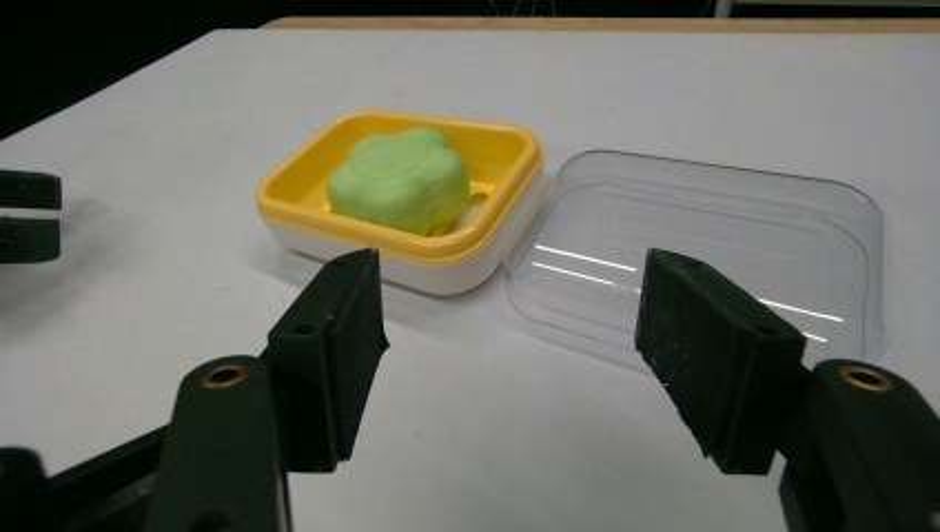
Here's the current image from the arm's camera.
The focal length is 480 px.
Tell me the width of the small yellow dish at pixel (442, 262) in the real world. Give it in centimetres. About 13.7 cm.
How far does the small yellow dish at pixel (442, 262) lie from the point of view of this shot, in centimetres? About 19.1 cm.
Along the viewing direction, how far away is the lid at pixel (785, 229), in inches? About 8.1 in.
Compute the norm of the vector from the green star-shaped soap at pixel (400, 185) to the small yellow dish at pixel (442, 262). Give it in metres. About 0.041 m.
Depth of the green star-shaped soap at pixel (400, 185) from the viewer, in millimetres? About 205 mm.
